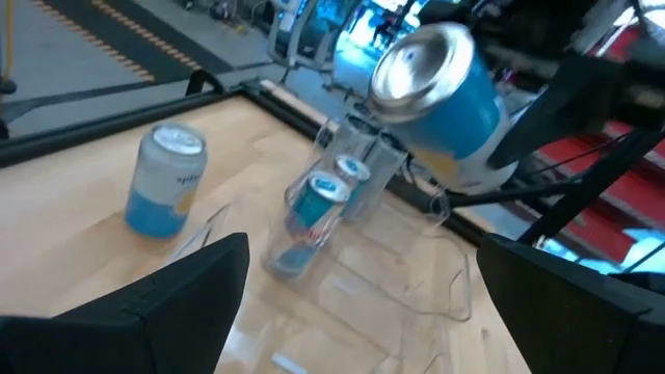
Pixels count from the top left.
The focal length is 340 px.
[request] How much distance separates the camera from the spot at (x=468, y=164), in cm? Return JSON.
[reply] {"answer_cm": 21.6}
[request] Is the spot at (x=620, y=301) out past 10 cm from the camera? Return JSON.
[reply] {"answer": false}
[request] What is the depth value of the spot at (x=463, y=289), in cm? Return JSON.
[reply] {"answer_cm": 61.0}
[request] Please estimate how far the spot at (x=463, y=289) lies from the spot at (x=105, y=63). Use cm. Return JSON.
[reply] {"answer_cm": 280.5}
